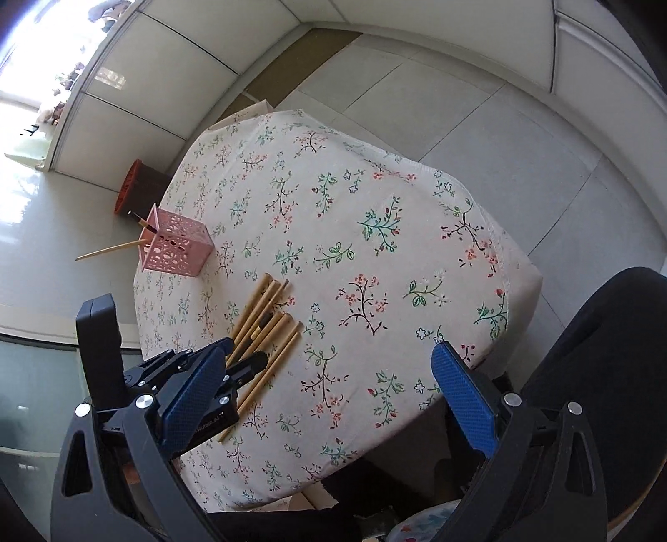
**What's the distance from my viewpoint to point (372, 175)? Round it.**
25 centimeters

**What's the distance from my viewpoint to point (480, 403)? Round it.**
7 centimeters

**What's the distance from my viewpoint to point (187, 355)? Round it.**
22 centimeters

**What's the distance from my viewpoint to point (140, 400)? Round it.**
6 centimeters

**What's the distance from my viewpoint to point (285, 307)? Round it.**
28 centimeters

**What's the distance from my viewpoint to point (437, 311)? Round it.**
20 centimeters

